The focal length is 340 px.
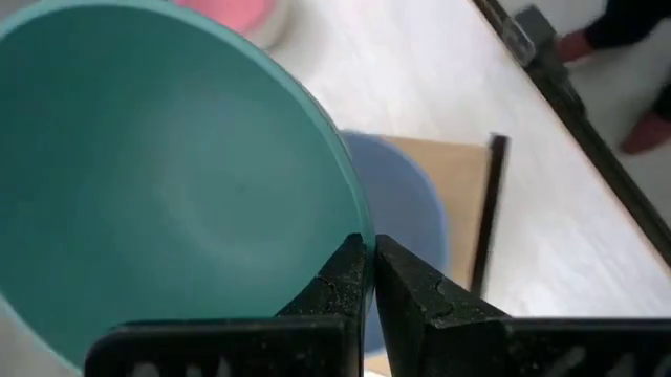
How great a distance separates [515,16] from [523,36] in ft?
0.08

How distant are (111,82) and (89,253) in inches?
3.00

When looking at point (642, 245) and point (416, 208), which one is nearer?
point (416, 208)

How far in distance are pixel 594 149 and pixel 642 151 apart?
35.74 inches

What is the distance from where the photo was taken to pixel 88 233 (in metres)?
0.15

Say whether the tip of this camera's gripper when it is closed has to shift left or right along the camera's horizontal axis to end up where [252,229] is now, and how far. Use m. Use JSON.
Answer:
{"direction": "left", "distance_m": 0.051}

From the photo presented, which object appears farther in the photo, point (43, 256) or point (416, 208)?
point (416, 208)

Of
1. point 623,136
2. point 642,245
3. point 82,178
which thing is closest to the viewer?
point 82,178

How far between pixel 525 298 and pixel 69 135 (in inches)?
16.77

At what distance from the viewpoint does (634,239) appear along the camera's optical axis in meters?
0.35

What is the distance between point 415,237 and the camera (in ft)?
0.73

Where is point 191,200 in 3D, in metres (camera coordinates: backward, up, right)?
(-0.162, -0.004, -0.070)

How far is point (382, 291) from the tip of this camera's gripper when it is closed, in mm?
22

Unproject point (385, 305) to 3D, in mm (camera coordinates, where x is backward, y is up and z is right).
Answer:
(-86, -29, 12)

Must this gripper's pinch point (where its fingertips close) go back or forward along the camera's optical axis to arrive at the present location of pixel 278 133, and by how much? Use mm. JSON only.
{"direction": "forward", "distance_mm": 28}

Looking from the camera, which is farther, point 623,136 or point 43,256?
point 623,136

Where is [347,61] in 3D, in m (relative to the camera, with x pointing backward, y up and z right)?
(-0.469, 0.181, 0.012)

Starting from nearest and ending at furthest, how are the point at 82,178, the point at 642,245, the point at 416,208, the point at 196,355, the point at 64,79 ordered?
the point at 196,355 < the point at 64,79 < the point at 82,178 < the point at 416,208 < the point at 642,245

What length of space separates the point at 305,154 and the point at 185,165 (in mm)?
61

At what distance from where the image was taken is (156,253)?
6.32 inches

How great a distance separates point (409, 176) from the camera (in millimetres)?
217

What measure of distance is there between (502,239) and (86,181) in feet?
1.28

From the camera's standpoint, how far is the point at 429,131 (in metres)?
0.43

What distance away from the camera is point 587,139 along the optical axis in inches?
14.86

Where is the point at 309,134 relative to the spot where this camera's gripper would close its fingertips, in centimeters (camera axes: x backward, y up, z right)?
(-1.9, 4.1, -2.1)

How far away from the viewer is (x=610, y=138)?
1063 millimetres

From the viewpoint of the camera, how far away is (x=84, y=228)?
0.15 m
